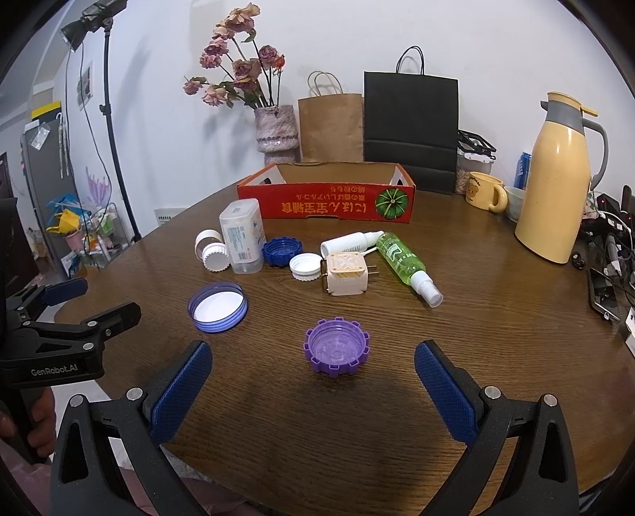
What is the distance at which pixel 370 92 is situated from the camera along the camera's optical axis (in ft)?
1.612

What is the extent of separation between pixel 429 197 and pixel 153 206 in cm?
137.1

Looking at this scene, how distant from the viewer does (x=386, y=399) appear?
162 millimetres

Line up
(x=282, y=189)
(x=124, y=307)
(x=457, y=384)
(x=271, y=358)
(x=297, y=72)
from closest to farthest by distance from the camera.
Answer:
(x=457, y=384)
(x=124, y=307)
(x=271, y=358)
(x=282, y=189)
(x=297, y=72)

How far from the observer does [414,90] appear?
0.448 metres

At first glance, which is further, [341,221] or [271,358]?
[341,221]

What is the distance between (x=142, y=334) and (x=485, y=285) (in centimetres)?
42.1

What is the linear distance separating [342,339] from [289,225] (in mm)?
269

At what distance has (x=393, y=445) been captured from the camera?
0.426 ft

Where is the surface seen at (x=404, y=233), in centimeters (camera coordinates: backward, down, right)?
(-37.6, -5.8, 14.7)

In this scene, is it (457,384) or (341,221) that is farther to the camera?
(341,221)

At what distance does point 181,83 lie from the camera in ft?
2.273

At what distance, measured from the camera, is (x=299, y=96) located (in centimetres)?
63.7

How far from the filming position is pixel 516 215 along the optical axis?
0.400 meters

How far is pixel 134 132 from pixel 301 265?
136.4cm

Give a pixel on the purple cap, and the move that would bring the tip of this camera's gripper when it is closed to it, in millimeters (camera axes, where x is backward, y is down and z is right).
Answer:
[336, 351], offset (-60, 30, 17)

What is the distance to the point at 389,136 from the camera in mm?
540

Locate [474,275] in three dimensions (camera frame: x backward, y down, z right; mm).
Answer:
(-275, 8, 214)
